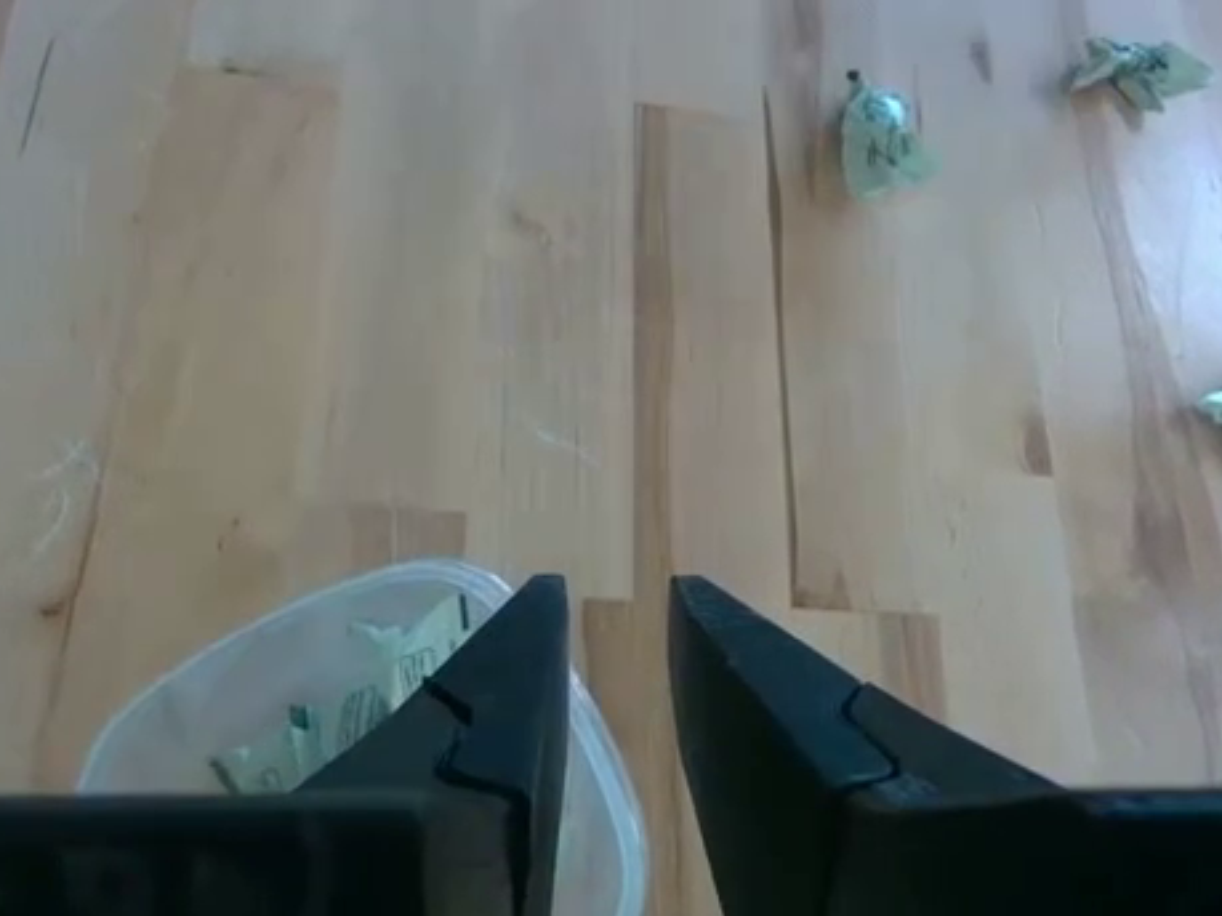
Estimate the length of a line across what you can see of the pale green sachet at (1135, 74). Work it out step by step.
Actual size ≈ 5.0 cm
Endpoints: (1077, 70), (1212, 81)
Apparent size = √((1212 − 1077)² + (81 − 70)²) = 135 px
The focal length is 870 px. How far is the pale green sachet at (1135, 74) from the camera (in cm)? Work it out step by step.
Depth = focal length × actual size ÷ apparent size = 870 × 5.0 ÷ 135 = 32.2 cm
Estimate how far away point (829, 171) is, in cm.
27.5
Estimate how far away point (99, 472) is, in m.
0.20
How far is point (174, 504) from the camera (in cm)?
20.6
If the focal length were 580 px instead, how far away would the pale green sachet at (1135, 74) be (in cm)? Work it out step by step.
Depth = focal length × actual size ÷ apparent size = 580 × 5.0 ÷ 135 = 21.5 cm
